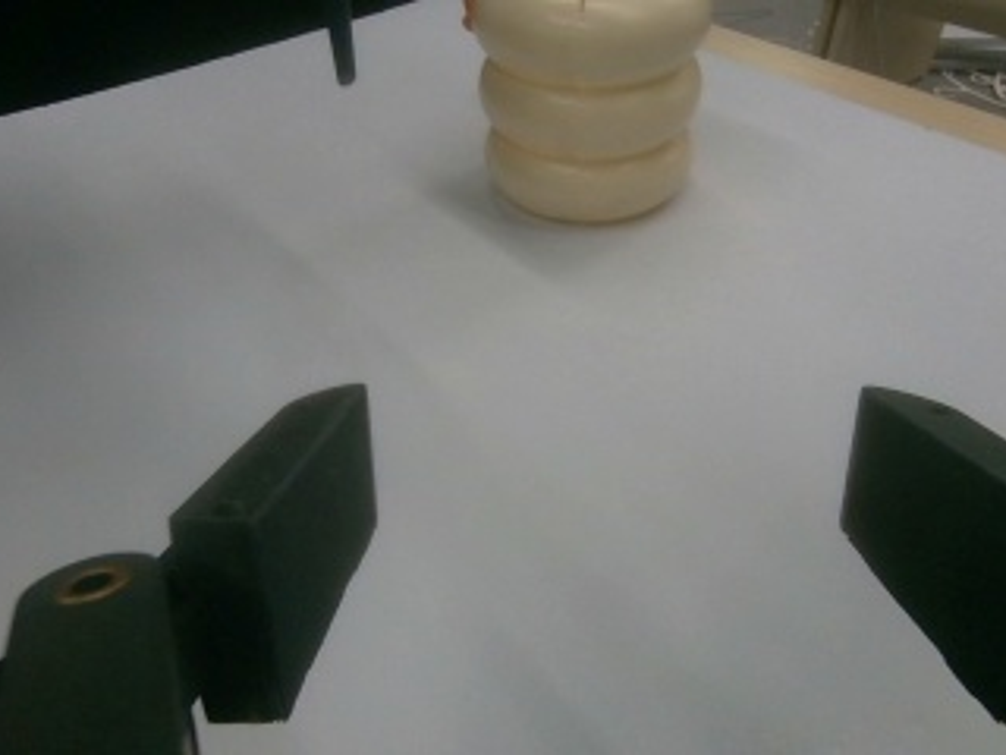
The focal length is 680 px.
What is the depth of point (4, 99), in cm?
51.6
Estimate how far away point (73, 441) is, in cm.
24.1
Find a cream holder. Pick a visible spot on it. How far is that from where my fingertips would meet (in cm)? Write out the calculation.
Where the fingertips would meet: pixel (599, 430), depth ≈ 11.2 cm
Cream holder: pixel (589, 70), depth ≈ 26.7 cm
Ahead = object depth - fingertip depth = 26.7 - 11.2 = 15.5 cm
Right of the fingertips ≈ 0.9 cm
Down from the fingertips ≈ -13.0 cm
Total distance = sqrt(ahead^2 + right^2 + down^2) = sqrt(15.5^2 + 0.9^2 + (-13.0)^2) = 20.2 cm
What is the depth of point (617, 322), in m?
0.277
